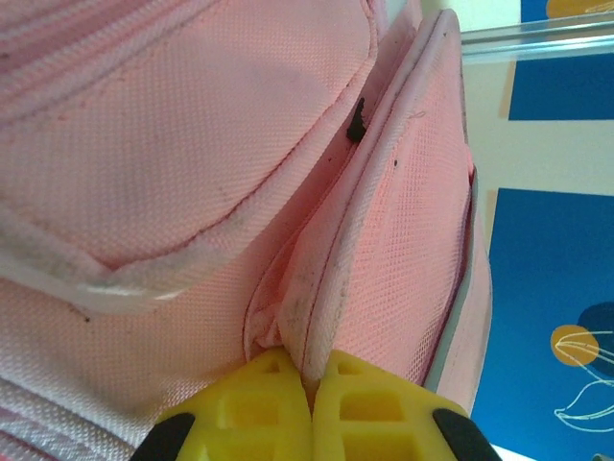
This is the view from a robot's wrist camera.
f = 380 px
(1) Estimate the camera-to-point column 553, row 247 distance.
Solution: Approx. 57.8 centimetres.
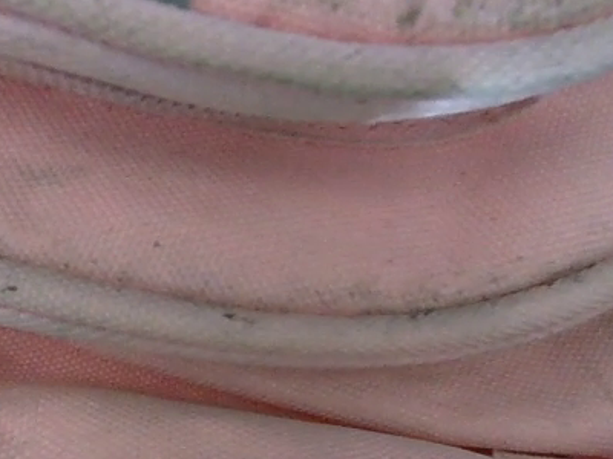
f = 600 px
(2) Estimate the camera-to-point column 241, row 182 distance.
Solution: Approx. 6.6 centimetres.
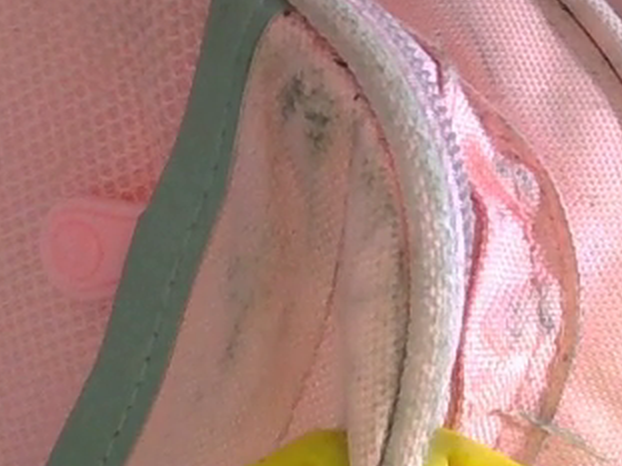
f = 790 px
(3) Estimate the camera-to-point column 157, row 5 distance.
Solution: Approx. 9.8 centimetres.
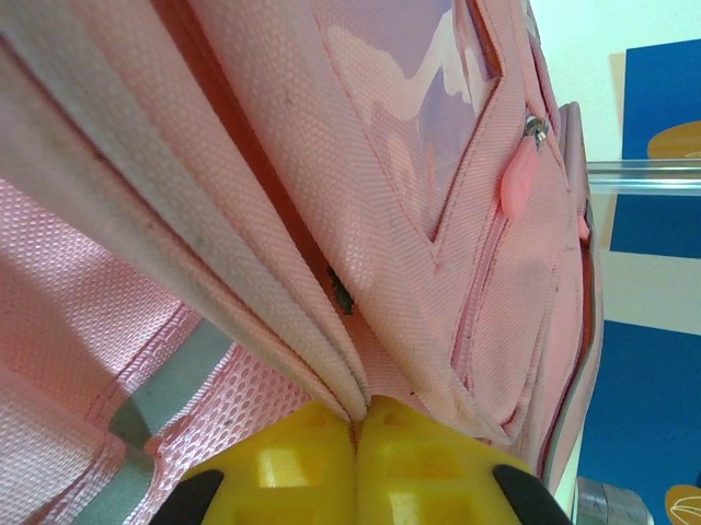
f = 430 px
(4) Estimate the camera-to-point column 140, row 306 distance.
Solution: Approx. 8.9 centimetres.
